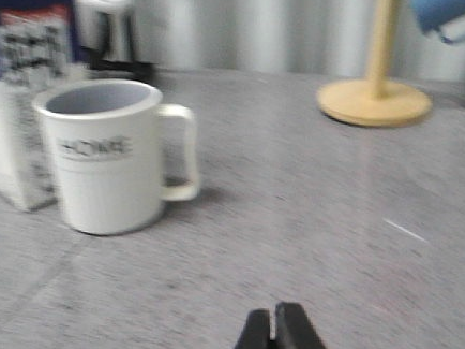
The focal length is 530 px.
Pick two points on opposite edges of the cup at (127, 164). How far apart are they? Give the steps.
Actual size ≈ 11.5 cm
Opposite edges: (105, 79), (144, 226)
Size in pixels = sqrt((144 - 105)^2 + (226 - 79)^2) = 152 px
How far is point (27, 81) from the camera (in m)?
0.387
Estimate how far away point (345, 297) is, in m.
0.331
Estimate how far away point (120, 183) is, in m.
0.374
